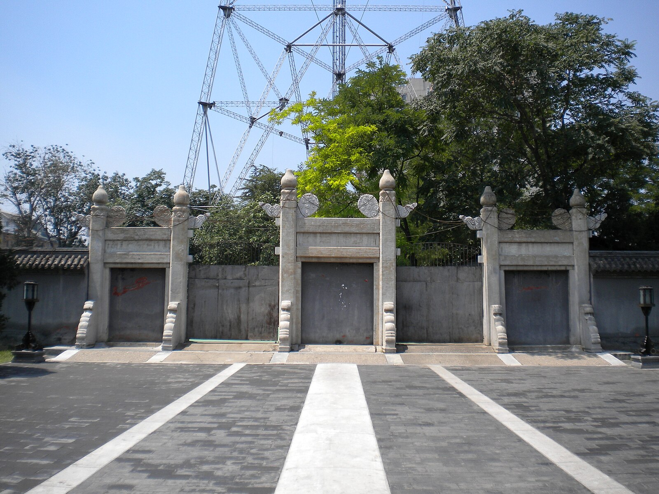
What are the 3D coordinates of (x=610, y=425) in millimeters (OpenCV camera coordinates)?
(3613, 2293, 6656)

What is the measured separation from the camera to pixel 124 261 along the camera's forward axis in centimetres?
1329

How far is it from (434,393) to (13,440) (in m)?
5.96

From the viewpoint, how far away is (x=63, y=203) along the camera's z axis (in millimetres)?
26469

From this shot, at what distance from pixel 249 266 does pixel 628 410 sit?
29.8 ft

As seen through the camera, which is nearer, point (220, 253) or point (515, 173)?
point (220, 253)

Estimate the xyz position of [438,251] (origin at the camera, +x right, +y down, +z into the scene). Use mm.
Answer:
(2928, 117, 13953)

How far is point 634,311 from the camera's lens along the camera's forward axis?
13734 mm

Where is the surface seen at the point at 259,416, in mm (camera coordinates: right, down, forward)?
(-942, 2273, 6934)

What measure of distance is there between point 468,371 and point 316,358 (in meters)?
3.45

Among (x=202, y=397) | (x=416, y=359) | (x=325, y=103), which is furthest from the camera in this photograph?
(x=325, y=103)

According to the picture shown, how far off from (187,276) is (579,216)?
10332 mm

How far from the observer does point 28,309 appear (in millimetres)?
12250

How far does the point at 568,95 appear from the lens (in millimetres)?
16078

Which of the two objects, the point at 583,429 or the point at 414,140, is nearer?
the point at 583,429

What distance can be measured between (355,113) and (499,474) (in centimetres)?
1713

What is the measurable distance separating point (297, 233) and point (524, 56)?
28.1ft

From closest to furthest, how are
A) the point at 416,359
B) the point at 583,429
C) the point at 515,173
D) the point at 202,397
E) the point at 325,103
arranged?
the point at 583,429, the point at 202,397, the point at 416,359, the point at 515,173, the point at 325,103

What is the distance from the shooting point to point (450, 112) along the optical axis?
54.6ft

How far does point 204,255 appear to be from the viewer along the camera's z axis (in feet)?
59.4

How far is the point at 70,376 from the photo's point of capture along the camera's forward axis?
9.90 metres

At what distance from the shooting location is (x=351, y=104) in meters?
20.8

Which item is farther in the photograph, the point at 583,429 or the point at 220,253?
the point at 220,253
